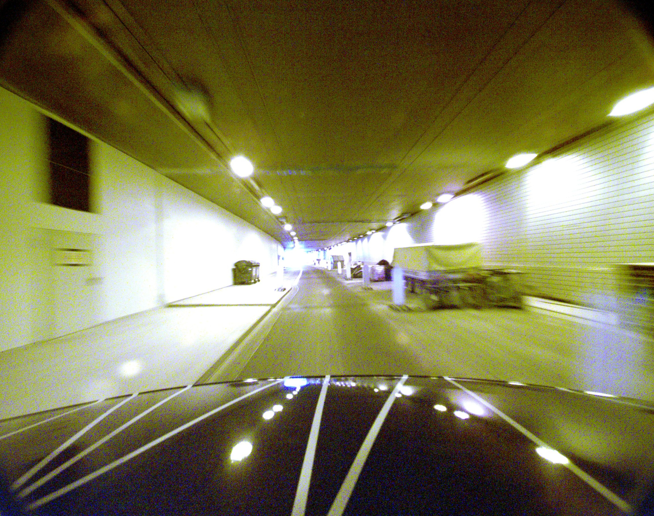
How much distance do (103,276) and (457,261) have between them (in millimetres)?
9851

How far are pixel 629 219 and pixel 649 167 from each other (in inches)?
40.5

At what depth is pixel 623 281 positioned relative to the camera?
13.8 feet

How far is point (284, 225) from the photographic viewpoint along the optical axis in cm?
1782

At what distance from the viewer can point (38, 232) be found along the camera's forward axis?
163 inches

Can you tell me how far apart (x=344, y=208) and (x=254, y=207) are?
15.6ft

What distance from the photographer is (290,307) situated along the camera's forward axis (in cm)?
826

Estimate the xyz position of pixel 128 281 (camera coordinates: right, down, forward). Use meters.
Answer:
(-5.26, 0.55, 6.04)

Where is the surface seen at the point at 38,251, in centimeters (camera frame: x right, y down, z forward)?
(-519, -16, 411)

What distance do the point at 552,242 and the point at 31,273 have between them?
11.9 meters

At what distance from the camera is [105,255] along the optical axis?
17.7 feet

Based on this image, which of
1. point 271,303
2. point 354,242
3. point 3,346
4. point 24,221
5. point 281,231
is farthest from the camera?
point 354,242

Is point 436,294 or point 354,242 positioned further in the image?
point 354,242

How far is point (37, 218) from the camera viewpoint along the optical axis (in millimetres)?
4120

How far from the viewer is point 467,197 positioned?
33.9 feet

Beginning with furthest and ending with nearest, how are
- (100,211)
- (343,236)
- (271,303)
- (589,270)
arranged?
(343,236) → (271,303) → (589,270) → (100,211)

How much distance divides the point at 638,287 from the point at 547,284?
2.74 metres

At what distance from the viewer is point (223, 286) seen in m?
12.1

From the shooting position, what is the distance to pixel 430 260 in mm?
7715

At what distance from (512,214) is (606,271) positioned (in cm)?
319

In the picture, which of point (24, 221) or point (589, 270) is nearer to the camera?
point (24, 221)

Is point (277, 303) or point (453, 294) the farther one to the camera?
point (277, 303)

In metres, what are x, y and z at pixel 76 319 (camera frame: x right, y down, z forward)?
(-5.16, 1.20, 4.70)
